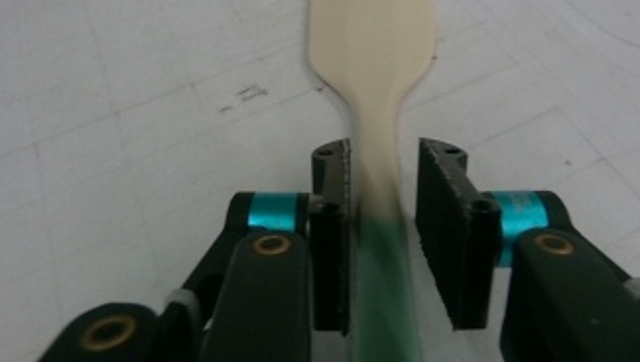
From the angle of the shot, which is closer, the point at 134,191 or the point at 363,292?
the point at 363,292

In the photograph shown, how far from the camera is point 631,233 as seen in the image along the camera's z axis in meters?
0.10

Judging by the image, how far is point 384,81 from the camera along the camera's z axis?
129 millimetres

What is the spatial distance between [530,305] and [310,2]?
12.4cm

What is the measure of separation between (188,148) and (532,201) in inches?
3.60

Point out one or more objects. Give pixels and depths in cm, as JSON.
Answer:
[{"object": "spatula", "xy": [375, 22], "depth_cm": 14.2}]

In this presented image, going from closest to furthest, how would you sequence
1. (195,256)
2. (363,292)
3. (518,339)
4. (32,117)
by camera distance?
(518,339), (363,292), (195,256), (32,117)

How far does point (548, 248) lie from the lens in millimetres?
62

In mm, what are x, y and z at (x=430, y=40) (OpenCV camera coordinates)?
(36, -46, 136)

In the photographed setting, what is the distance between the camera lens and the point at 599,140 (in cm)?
11.6

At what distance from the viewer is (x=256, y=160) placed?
0.396ft

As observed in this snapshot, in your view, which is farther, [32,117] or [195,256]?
[32,117]

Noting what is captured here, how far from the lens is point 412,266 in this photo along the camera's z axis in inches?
3.60

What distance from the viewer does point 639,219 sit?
10.5 centimetres

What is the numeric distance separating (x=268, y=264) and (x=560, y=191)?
0.282 feet

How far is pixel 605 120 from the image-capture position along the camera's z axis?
0.12 metres

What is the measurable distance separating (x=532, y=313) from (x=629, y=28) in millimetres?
125

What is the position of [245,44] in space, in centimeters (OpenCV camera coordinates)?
(-2.5, -4.5, 14.1)
